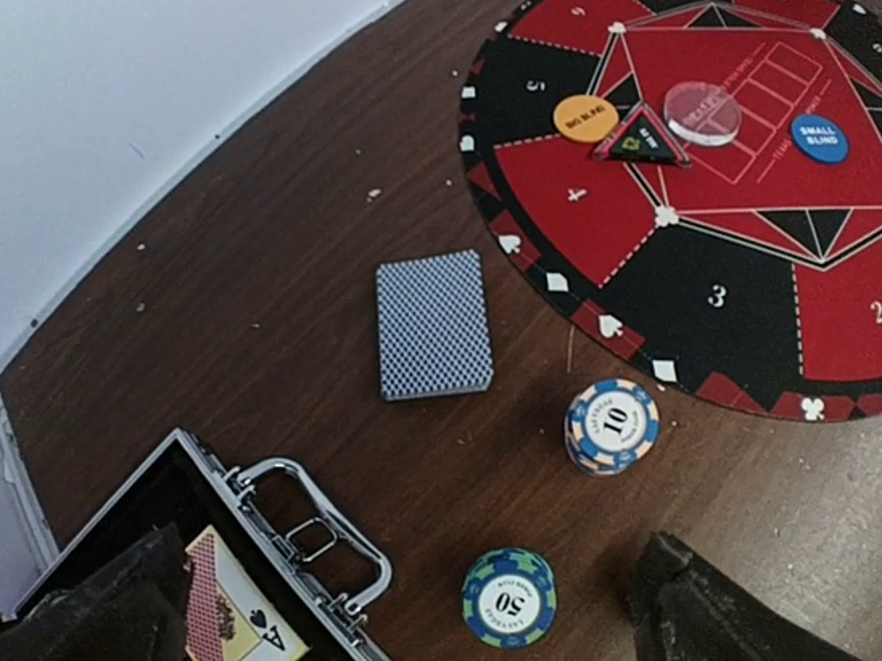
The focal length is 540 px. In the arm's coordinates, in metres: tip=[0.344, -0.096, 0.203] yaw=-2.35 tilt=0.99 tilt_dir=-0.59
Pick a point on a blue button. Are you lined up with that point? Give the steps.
Blue button: pixel (820, 139)
Spot straight below the gripper: (499, 577)
Error right in the picture: about 0.267 m
Error up in the picture: about 0.258 m
Picture right, in the arm's axes = (cos(yaw), sin(yaw)) = (cos(-2.35), sin(-2.35)) = (-0.703, -0.711)
Picture up, in the arm's axes = (-sin(yaw), cos(yaw)) = (0.711, -0.703)
Move = error right * picture right + error up * picture up = 0.267 * (-0.703, -0.711) + 0.258 * (0.711, -0.703) = (-0.004, -0.371) m
New position = tip + move = (0.344, -0.096) + (-0.004, -0.371) = (0.340, -0.467) m
Length of the move = sqrt((-0.004)^2 + (-0.371)^2) = 0.371 m
Lined up (within 0.02 m)? 0.371 >= 0.02, so no
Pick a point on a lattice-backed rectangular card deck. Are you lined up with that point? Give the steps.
Lattice-backed rectangular card deck: pixel (433, 332)
Spot straight below the gripper: (499, 577)
Error right in the picture: about -0.034 m
Error up in the picture: about 0.138 m
Picture right, in the arm's axes = (cos(yaw), sin(yaw)) = (cos(-2.35), sin(-2.35)) = (-0.703, -0.711)
Picture up, in the arm's axes = (-sin(yaw), cos(yaw)) = (0.711, -0.703)
Move = error right * picture right + error up * picture up = -0.034 * (-0.703, -0.711) + 0.138 * (0.711, -0.703) = (0.122, -0.073) m
New position = tip + move = (0.344, -0.096) + (0.122, -0.073) = (0.466, -0.169) m
Length of the move = sqrt(0.122^2 + (-0.073)^2) = 0.142 m
Lined up (within 0.02 m)? 0.142 >= 0.02, so no
